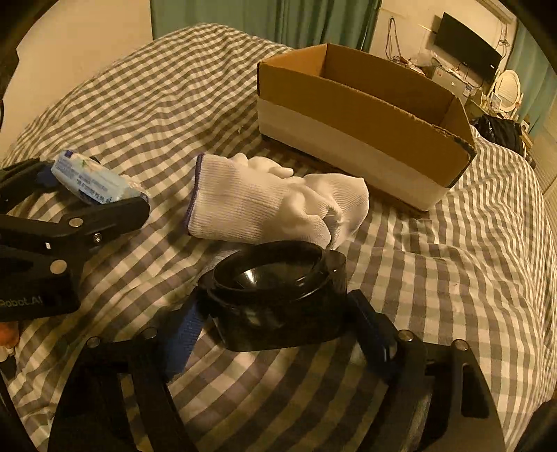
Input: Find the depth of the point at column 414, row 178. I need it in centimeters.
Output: The depth is 17 centimeters.
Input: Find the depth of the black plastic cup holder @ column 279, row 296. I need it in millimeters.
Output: The depth is 85 millimeters.
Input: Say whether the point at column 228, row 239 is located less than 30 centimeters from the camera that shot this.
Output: yes
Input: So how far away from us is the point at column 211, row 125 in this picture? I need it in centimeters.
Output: 25 centimeters.
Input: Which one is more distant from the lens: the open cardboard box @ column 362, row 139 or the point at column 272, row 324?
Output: The open cardboard box @ column 362, row 139 sits farther back.
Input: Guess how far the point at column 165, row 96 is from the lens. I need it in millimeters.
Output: It's 216 millimeters away.
